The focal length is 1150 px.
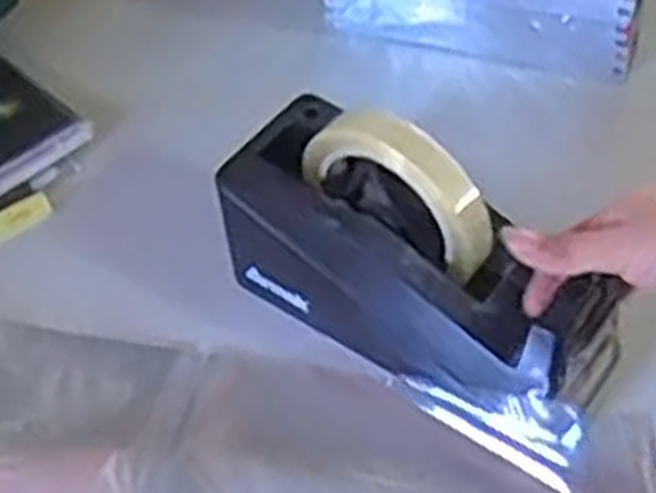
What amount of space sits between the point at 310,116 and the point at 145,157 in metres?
0.154

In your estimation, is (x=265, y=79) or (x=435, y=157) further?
(x=265, y=79)

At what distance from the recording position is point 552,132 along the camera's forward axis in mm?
718

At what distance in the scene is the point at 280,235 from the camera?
1.884ft

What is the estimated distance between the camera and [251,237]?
1.957 feet

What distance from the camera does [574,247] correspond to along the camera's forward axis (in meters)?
0.507

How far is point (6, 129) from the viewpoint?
2.305ft

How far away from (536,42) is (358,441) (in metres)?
0.300

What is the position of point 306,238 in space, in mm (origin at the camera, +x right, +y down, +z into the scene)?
(-10, -4, 564)

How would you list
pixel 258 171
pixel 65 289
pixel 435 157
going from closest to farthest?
pixel 435 157
pixel 258 171
pixel 65 289

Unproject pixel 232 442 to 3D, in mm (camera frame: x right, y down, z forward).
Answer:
(-45, 94, 572)

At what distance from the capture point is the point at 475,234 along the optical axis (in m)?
0.531

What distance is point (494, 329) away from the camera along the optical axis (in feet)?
1.775

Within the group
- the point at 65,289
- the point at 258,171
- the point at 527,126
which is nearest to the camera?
the point at 258,171

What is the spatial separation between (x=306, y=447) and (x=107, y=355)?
0.405 feet

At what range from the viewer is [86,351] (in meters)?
0.623

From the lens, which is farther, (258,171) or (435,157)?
(258,171)

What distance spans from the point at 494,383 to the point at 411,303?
0.054 meters

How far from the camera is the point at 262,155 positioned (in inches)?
22.93

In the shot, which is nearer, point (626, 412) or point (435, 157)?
point (435, 157)

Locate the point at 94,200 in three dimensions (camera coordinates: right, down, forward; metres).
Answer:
(-0.135, -0.027, 0.690)

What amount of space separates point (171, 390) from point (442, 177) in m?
0.182

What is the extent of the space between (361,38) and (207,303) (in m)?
0.229
